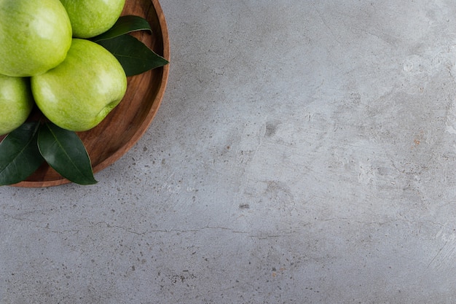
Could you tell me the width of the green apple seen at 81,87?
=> roughly 7.6 centimetres
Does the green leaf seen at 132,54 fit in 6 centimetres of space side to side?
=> yes
